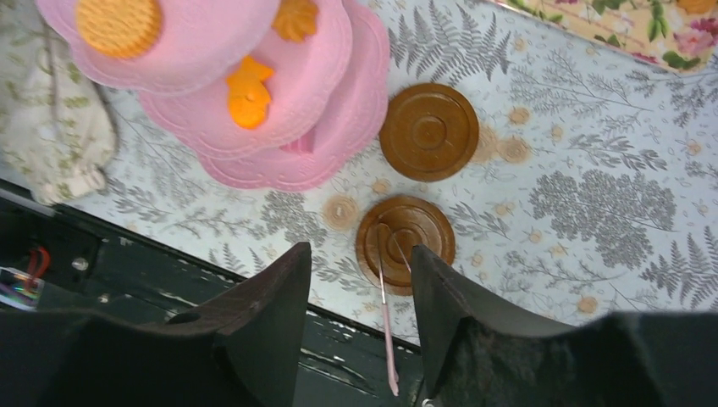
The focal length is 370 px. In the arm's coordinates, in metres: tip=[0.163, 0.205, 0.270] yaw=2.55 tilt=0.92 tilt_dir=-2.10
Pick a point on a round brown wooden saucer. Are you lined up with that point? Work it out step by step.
Round brown wooden saucer: pixel (402, 216)
Going straight down, the gripper lands at: (382, 234)
Gap right in the picture ≈ 0.022 m
Gap up in the picture ≈ 0.019 m
Picture right, in the arm's axes = (cos(yaw), sin(yaw)) = (cos(2.55), sin(2.55)) = (-0.830, 0.558)
Picture up, in the arm's axes = (-sin(yaw), cos(yaw)) = (-0.558, -0.830)
Move = gap right · picture right + gap up · picture up = 0.022 · (-0.830, 0.558) + 0.019 · (-0.558, -0.830) = (-0.029, -0.003) m
Goal = tip + move = (0.163, 0.205) + (-0.029, -0.003) = (0.134, 0.202) m
Length of the move = √((-0.029)² + (-0.003)²) = 0.029 m
Lined up (within 0.02 m)? 0.029 ≥ 0.02, so no
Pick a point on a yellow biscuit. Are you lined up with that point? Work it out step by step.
Yellow biscuit: pixel (118, 23)
Going straight down, the gripper lands at: (382, 234)
Gap right in the picture ≈ -0.147 m
Gap up in the picture ≈ 0.130 m
Picture right, in the arm's axes = (cos(yaw), sin(yaw)) = (cos(2.55), sin(2.55)) = (-0.830, 0.558)
Picture up, in the arm's axes = (-sin(yaw), cos(yaw)) = (-0.558, -0.830)
Move = gap right · picture right + gap up · picture up = -0.147 · (-0.830, 0.558) + 0.130 · (-0.558, -0.830) = (0.049, -0.190) m
Goal = tip + move = (0.163, 0.205) + (0.049, -0.190) = (0.212, 0.015) m
Length of the move = √(0.049² + (-0.190)²) = 0.196 m
Lined up (within 0.02 m)? 0.196 ≥ 0.02, so no
